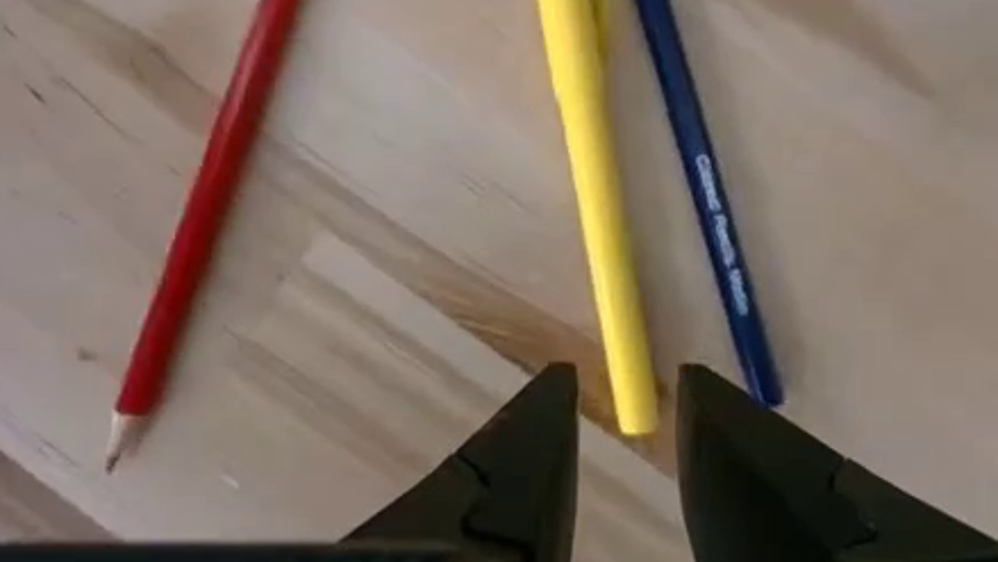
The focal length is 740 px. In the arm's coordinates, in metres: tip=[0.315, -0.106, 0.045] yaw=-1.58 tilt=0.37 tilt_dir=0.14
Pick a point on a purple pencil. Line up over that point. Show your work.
Purple pencil: at (696, 176)
Going straight down, the gripper lands at: (631, 362)
Offset right in the picture ~ 0.015 m
Offset up in the picture ~ 0.041 m
Picture right, in the arm's axes = (cos(yaw), sin(yaw)) = (cos(-1.58), sin(-1.58)) = (-0.009, -1.000)
Picture up, in the arm's axes = (-sin(yaw), cos(yaw)) = (1.000, -0.009)
Move = offset right * picture right + offset up * picture up = 0.015 * (-0.009, -1.000) + 0.041 * (1.000, -0.009) = (0.041, -0.015) m
Goal = tip + move = (0.315, -0.106) + (0.041, -0.015) = (0.356, -0.121) m
Length of the move = sqrt(0.041**2 + (-0.015)**2) = 0.044 m
Lined up before the move (within 0.02 m)? 0.044 >= 0.02, so no
